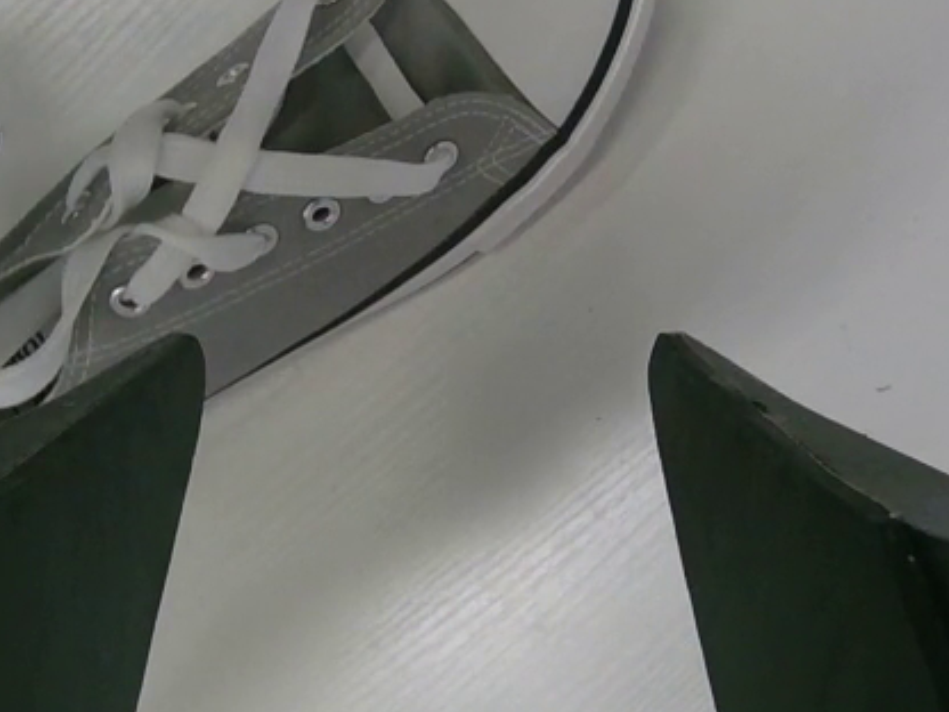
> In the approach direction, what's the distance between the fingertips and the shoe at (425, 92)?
90mm
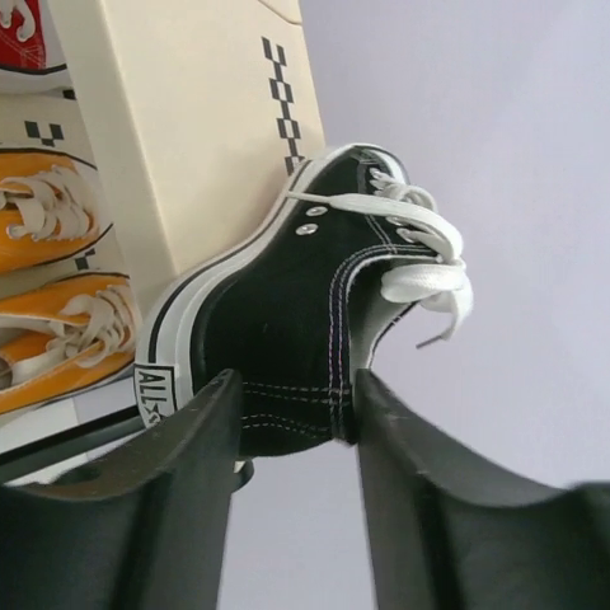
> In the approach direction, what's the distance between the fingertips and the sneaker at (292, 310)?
20mm
